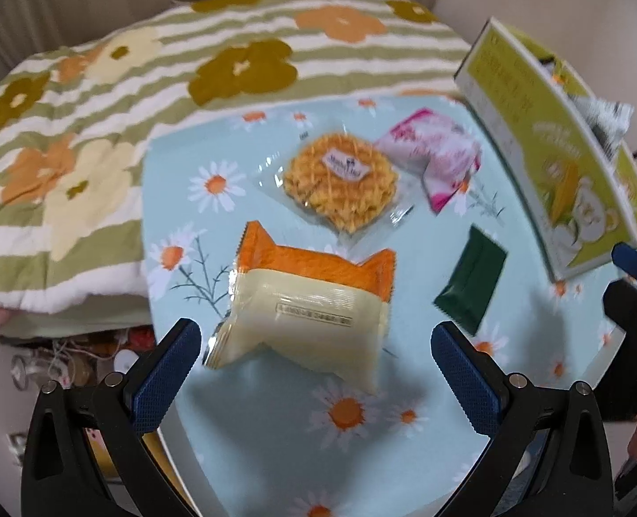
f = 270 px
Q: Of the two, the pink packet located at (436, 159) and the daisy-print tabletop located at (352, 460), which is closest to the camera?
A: The daisy-print tabletop is closer to the camera.
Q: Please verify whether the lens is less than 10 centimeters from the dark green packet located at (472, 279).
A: no
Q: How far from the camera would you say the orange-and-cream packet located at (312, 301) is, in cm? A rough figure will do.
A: Roughly 15 centimeters.
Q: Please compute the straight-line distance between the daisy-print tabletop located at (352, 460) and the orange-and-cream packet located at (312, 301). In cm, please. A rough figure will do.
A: Around 14 centimeters, point to point.
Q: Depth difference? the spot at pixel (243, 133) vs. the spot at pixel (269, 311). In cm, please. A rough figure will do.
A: It's 9 centimeters farther away.
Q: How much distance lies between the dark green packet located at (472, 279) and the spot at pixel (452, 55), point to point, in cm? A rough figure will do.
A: Around 84 centimeters.
